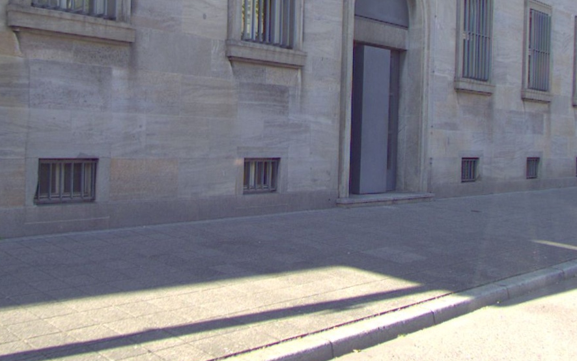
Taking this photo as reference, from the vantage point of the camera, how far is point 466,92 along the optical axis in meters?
14.5

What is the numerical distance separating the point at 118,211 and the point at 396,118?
7100 mm

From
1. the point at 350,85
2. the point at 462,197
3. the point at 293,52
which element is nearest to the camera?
the point at 293,52

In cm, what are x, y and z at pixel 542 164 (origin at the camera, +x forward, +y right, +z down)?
(1790, 645, -44)

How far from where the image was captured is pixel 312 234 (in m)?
8.52

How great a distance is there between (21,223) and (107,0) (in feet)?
9.49

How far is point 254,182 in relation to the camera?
10113mm

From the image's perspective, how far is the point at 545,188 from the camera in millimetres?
17270

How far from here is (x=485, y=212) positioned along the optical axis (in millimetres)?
11891

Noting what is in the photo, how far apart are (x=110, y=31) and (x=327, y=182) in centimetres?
485

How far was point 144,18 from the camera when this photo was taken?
26.6 ft

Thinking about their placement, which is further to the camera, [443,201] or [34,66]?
[443,201]

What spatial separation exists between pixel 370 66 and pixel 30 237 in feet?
24.4

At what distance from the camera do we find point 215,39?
9.04m

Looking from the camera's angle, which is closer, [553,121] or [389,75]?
[389,75]

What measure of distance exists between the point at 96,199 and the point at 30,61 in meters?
1.83

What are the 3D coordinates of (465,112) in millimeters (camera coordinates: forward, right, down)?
(14625, 3765, -1440)

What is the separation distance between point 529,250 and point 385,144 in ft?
14.7

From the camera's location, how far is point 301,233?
848 centimetres

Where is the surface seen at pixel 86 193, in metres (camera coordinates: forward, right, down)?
(7.88, -2.53, 0.17)

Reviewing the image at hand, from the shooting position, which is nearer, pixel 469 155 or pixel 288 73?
pixel 288 73

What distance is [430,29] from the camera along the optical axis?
1327 centimetres

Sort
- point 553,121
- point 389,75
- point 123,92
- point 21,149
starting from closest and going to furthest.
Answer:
point 21,149 → point 123,92 → point 389,75 → point 553,121
